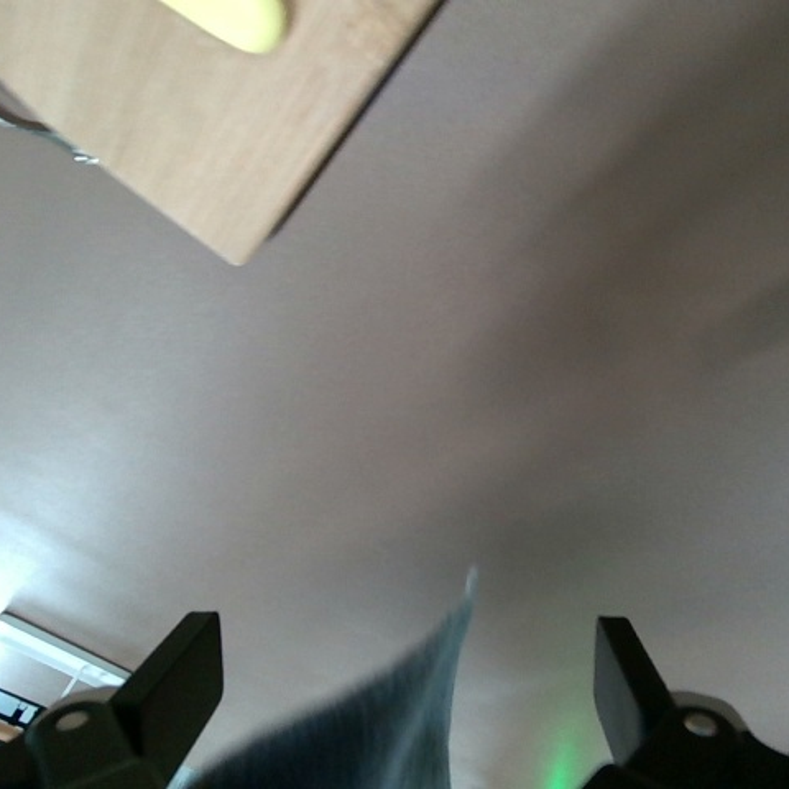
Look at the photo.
Relative to the jaws, the side-to-side position of the grey cloth at (370,733) is 10 millimeters to the left.
In tool coordinates, the vertical delta from the gripper's pointing axis to the grey cloth at (370,733) is 23 millimeters down.
